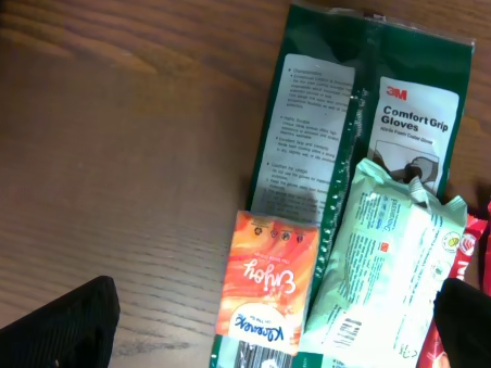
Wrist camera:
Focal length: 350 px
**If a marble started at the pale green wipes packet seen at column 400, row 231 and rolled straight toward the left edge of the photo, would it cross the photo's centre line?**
yes

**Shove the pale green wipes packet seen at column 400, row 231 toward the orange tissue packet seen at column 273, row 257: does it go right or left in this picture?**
left

